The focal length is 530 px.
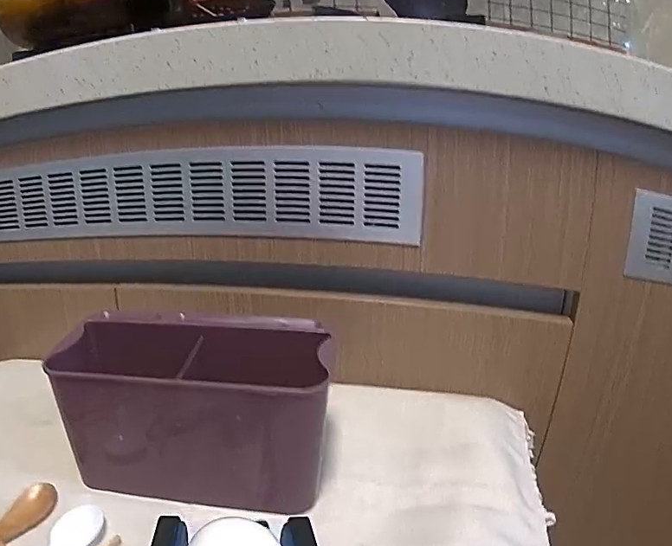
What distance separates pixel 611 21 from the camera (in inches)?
33.64

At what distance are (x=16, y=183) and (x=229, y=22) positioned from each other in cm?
27.4

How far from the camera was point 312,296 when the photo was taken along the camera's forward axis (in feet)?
1.59

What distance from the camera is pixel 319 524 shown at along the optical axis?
12.90 inches

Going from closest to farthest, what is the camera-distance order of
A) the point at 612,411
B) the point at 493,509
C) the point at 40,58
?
the point at 493,509 < the point at 40,58 < the point at 612,411

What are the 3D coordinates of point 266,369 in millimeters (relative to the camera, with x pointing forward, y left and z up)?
(374, 50, -69)

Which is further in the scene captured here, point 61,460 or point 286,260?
point 286,260

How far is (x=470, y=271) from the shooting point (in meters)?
0.46

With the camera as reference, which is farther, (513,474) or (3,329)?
(3,329)

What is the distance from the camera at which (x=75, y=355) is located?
1.131 feet

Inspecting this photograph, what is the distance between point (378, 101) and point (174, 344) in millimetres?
255

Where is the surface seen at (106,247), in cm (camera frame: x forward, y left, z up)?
(49.0, 22.1, 3.2)

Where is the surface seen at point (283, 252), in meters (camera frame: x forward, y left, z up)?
(0.475, 0.046, 0.019)

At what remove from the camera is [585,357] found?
469mm

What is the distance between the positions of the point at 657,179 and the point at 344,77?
0.931 ft

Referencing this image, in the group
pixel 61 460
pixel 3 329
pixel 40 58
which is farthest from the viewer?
pixel 3 329

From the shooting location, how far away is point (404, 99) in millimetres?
424

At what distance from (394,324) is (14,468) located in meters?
0.35

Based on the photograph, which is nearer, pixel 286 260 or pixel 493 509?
pixel 493 509

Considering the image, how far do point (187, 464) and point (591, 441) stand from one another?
0.41 m

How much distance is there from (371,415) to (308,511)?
12.9 cm

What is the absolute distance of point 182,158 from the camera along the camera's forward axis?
456 mm

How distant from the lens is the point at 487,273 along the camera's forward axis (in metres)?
0.46
